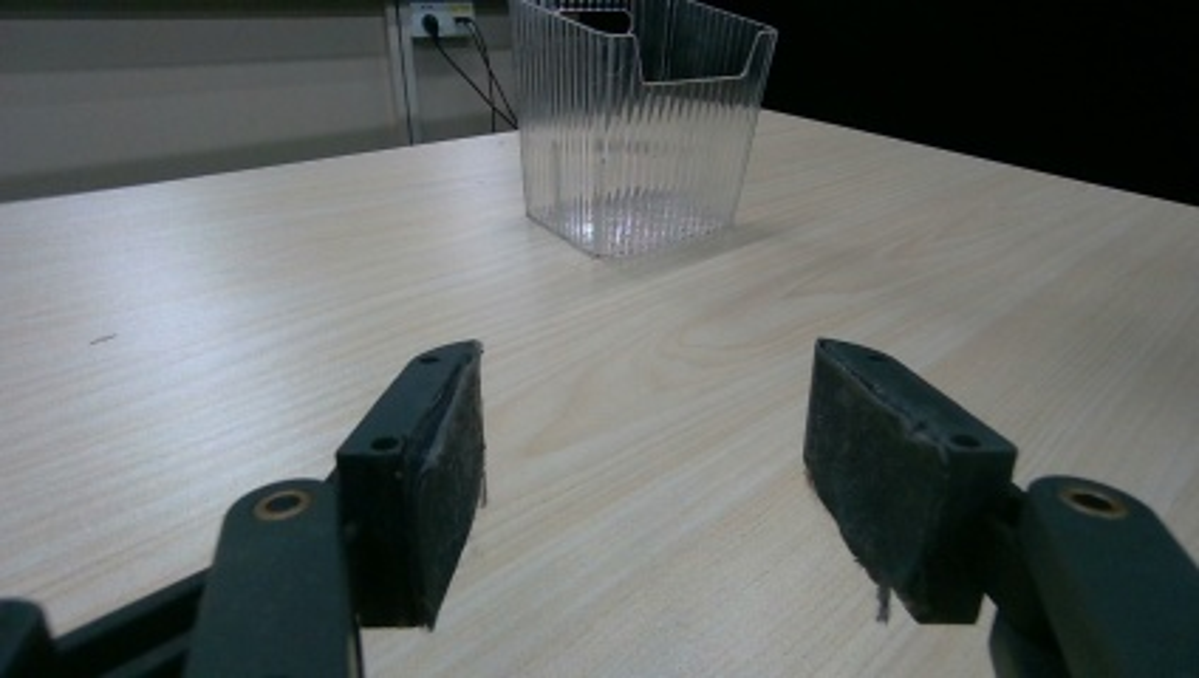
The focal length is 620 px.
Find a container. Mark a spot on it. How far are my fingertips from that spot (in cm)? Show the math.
Where the fingertips would meet: at (652, 379), depth ≈ 11.4 cm
Container: at (637, 128), depth ≈ 28.2 cm
Ahead = object depth - fingertip depth = 28.2 - 11.4 = 16.8 cm
Right of the fingertips ≈ 0.8 cm
Down from the fingertips ≈ -10.5 cm
Total distance = sqrt(ahead^2 + right^2 + down^2) = sqrt(16.8^2 + 0.8^2 + (-10.5)^2) = 19.8 cm
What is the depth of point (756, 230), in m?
0.360
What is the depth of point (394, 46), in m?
1.497
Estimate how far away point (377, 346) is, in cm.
23.7
